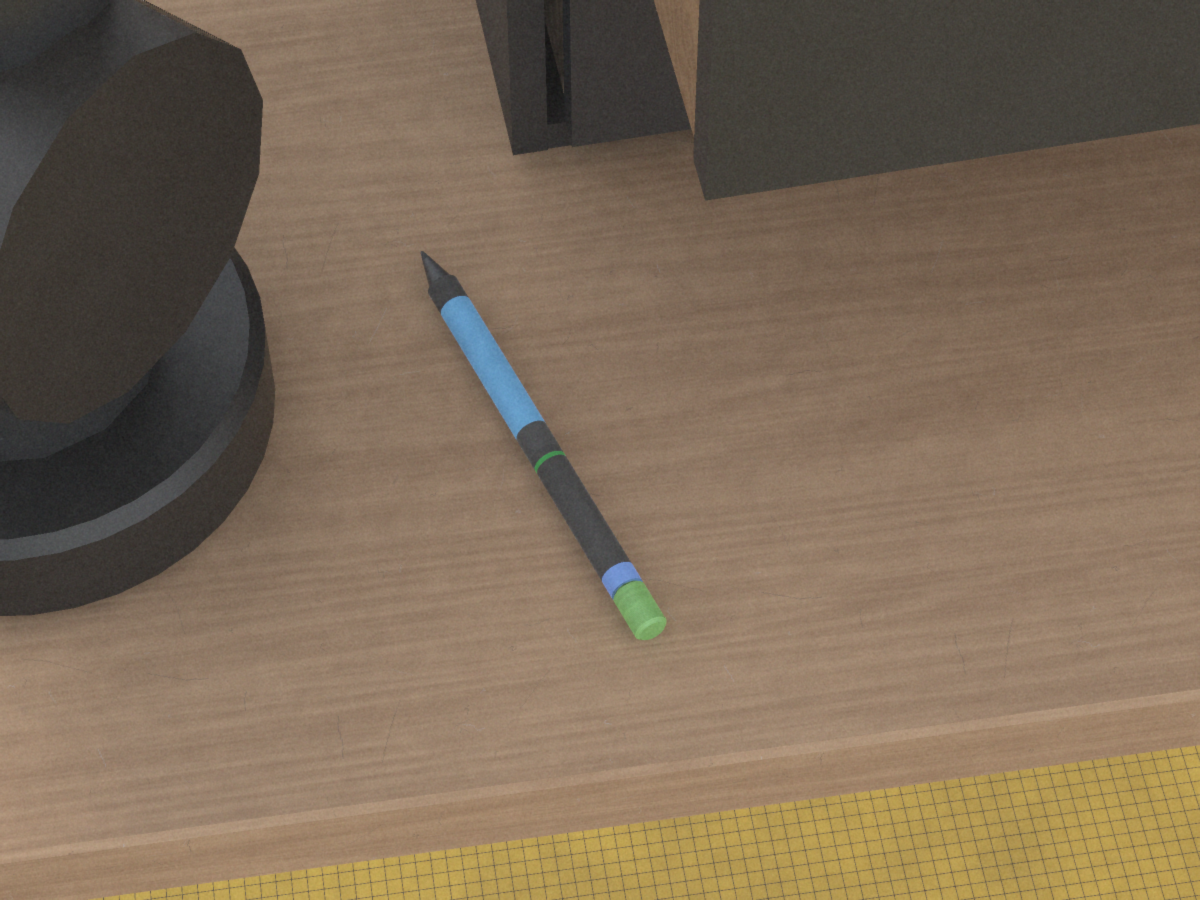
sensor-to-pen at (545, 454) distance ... 76 centimeters
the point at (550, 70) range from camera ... 84 centimeters
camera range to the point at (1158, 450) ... 78 centimeters
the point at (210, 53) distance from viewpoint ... 66 centimeters
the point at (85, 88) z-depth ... 63 centimeters
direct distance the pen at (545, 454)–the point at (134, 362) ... 12 centimeters
